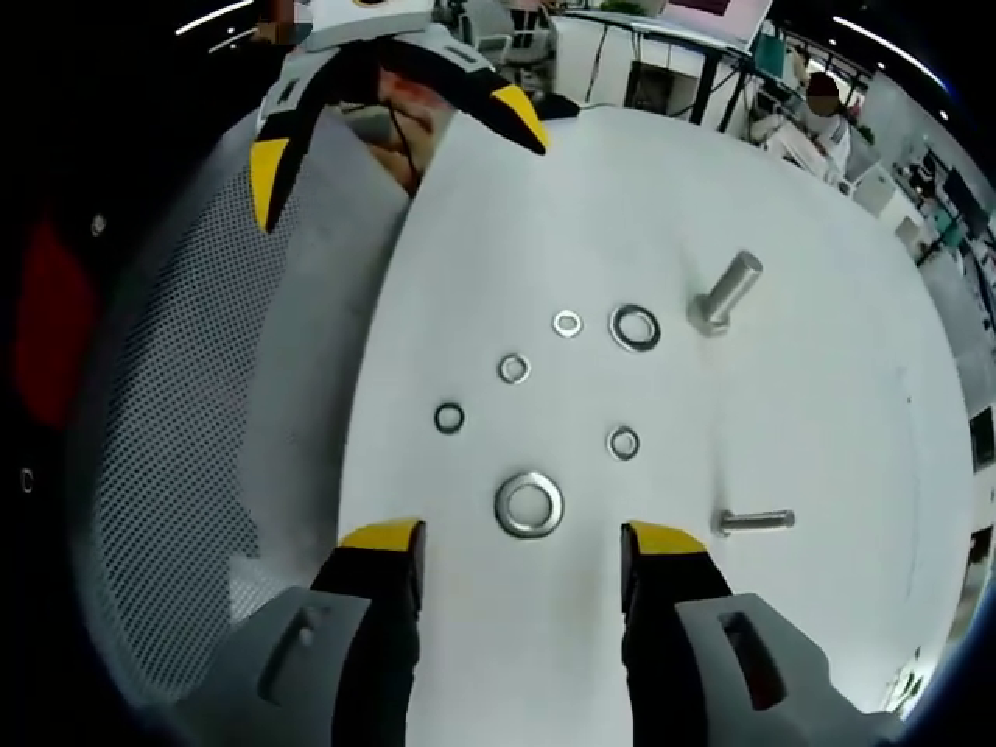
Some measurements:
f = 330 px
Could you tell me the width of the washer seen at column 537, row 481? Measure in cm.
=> It's about 3.4 centimetres across.
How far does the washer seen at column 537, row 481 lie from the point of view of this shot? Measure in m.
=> It's about 0.164 metres away.
